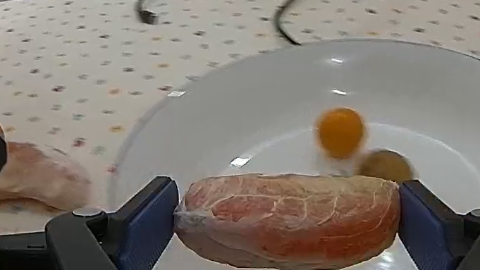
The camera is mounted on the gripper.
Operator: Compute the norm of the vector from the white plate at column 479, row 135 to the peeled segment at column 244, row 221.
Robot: Around 178 mm, point to point.
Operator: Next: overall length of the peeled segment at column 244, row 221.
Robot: My estimate is 52 mm.
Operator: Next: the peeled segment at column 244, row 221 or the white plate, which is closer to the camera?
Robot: Closer: the peeled segment
